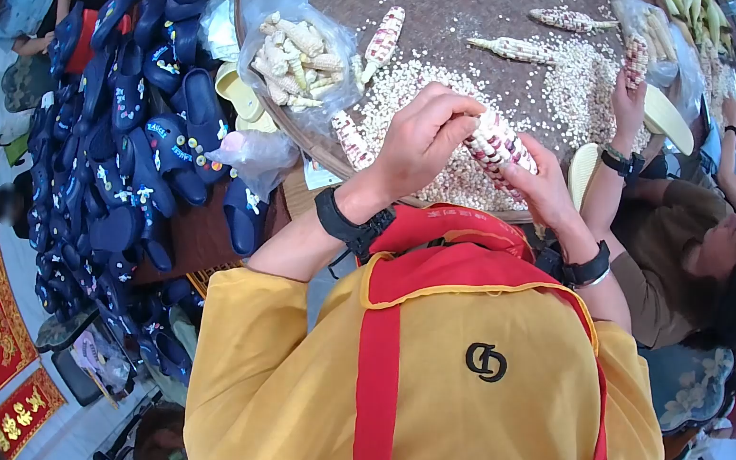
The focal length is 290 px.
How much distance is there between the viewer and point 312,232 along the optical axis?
0.953 feet

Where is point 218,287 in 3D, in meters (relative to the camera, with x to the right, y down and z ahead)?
(-0.156, 0.060, 0.271)

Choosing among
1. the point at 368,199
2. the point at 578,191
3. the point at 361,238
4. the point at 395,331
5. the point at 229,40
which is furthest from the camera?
the point at 229,40

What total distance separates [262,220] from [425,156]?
0.54 m

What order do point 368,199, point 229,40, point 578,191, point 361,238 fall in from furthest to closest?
point 229,40 → point 578,191 → point 361,238 → point 368,199

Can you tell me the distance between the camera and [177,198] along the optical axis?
0.67 meters

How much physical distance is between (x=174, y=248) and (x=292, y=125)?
0.56 metres

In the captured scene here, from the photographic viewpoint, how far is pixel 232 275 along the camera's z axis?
0.925 ft

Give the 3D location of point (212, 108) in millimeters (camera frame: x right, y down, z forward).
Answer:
(-369, -283, 573)

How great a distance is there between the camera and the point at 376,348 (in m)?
0.16

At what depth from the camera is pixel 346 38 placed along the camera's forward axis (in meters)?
0.53

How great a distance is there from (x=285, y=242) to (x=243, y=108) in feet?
1.56

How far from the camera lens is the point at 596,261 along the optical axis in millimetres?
247

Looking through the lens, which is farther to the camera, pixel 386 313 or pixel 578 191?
pixel 578 191

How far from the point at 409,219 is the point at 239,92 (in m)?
0.53

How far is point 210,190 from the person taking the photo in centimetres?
70.4

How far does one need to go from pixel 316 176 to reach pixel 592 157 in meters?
0.62

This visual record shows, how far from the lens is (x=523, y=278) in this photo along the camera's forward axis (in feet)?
0.65

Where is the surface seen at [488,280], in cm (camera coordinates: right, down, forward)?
(8.6, 3.7, 19.5)

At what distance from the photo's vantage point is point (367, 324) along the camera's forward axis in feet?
0.59

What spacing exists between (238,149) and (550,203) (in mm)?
434

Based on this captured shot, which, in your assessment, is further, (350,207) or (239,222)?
(239,222)

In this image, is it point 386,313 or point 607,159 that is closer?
point 386,313
